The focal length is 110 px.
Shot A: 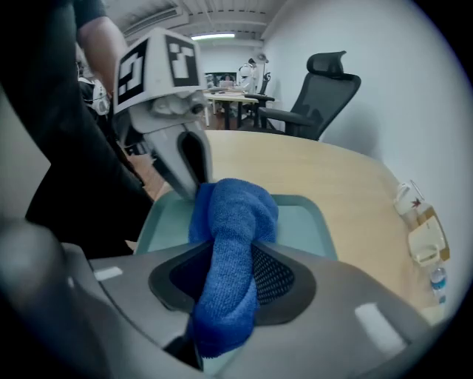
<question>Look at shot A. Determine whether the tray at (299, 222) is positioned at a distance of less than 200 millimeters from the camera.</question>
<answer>yes</answer>
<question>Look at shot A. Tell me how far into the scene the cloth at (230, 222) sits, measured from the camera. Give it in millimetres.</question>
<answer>102 millimeters</answer>
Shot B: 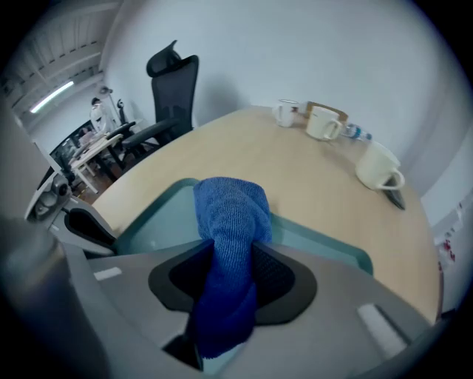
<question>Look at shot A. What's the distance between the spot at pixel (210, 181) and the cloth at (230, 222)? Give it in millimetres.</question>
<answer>83 millimeters</answer>
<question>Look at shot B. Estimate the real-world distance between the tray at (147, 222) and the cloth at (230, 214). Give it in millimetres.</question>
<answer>143 millimeters</answer>
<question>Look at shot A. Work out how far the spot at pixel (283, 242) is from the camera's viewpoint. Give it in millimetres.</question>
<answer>125 millimeters</answer>
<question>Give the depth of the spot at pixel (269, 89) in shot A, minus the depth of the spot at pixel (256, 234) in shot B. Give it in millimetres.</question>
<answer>1980 millimeters</answer>
